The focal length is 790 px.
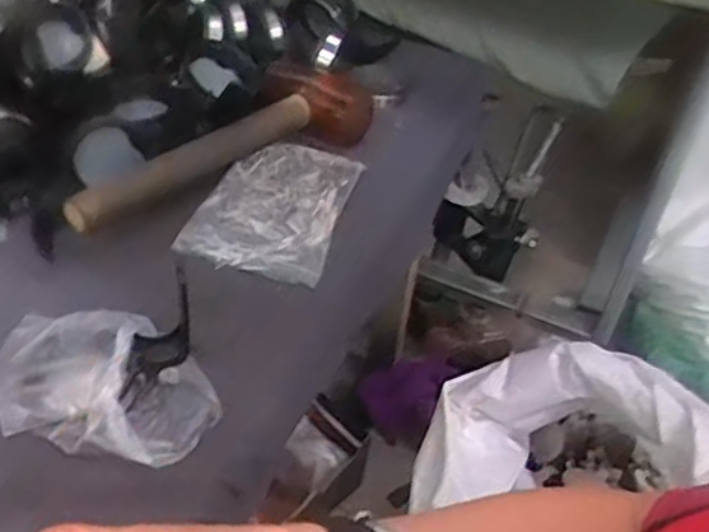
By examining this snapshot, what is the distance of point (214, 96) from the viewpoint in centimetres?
68.6

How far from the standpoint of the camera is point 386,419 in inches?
44.23

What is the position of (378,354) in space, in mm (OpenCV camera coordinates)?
(33, 122, 1092)

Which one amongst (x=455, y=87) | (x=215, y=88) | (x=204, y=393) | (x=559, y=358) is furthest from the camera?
(x=455, y=87)

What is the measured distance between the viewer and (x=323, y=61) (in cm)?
75.6

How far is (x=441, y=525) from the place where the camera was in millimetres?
346

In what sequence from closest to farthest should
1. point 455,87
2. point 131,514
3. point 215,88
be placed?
point 131,514
point 215,88
point 455,87

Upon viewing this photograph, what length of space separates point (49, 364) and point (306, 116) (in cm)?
32.6

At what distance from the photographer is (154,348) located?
0.486 m

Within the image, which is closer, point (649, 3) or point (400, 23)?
point (649, 3)

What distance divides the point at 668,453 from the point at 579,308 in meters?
0.360

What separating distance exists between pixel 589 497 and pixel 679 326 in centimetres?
93.6

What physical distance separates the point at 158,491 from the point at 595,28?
58.4 centimetres

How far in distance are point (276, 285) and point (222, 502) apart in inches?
7.02

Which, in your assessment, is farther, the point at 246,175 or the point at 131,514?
the point at 246,175

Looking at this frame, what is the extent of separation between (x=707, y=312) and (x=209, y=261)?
36.77 inches

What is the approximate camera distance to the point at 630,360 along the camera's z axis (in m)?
0.789

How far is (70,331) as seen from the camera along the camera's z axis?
49.9 centimetres

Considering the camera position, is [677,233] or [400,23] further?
[677,233]

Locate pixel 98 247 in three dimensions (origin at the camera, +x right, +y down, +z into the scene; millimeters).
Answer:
(-187, -14, 571)

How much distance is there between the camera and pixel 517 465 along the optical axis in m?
0.864

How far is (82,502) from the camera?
1.407 feet

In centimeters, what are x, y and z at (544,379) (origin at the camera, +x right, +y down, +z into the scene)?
(19.3, 11.6, 81.5)
